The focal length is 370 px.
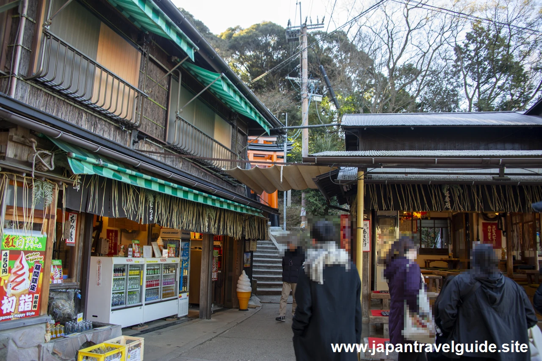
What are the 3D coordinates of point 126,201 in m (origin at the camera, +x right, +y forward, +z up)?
(-2.51, 6.38, -0.36)

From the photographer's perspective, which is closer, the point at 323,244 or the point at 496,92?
the point at 323,244

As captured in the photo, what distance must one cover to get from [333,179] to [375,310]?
9.91 ft

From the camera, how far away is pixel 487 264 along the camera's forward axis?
374 cm

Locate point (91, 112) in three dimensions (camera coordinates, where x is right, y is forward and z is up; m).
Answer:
(-3.01, 6.15, 1.15)

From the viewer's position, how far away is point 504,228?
1045 centimetres

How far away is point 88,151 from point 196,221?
3.79 meters

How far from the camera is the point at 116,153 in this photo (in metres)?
5.82

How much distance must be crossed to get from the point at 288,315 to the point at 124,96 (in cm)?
798

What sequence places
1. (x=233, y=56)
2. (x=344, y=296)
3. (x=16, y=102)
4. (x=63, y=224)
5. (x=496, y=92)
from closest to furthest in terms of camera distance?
(x=344, y=296)
(x=16, y=102)
(x=63, y=224)
(x=496, y=92)
(x=233, y=56)

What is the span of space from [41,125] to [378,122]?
8.08 m

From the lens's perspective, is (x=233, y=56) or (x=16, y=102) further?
(x=233, y=56)

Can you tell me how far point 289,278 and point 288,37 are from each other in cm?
1655

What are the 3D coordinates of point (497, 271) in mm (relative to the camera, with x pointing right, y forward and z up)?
(2327, 3766, -940)

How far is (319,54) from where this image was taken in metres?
29.5

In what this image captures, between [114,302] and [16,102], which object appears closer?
[16,102]

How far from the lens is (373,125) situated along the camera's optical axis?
9555 millimetres

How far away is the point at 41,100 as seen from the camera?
512 cm

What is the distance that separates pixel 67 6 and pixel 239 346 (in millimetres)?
6969

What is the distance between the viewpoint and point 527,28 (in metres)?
22.2

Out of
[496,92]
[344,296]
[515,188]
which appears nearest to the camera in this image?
[344,296]

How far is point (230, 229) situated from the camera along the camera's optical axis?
10758 millimetres

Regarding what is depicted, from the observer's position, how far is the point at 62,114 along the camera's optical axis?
5.51m
